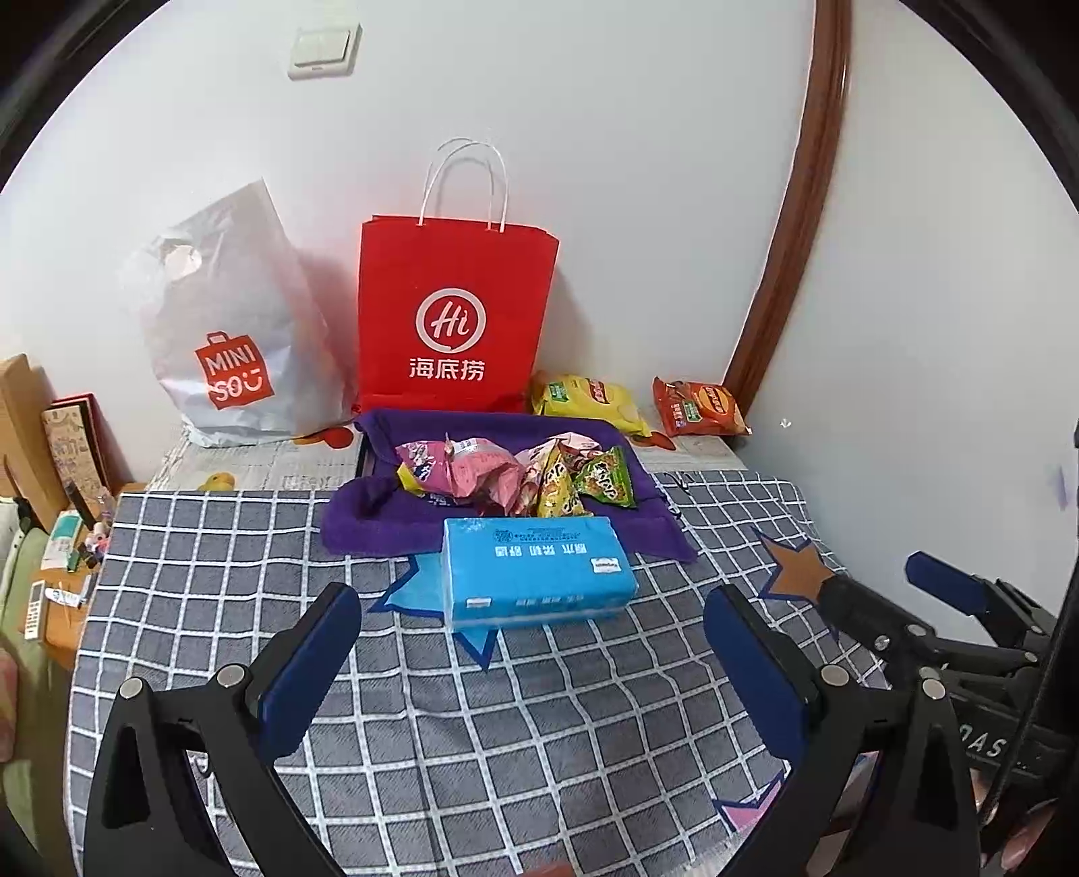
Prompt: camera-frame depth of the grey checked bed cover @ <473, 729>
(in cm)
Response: 25.5 centimeters

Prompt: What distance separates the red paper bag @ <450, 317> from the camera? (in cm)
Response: 46.8 centimeters

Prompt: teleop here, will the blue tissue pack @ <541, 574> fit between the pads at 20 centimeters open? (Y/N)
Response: Y

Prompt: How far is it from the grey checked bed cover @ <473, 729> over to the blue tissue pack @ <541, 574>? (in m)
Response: 0.133 meters

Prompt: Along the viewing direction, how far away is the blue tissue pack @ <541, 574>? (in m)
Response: 0.321 meters

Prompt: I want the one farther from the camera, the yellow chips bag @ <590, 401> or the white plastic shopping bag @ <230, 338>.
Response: the yellow chips bag

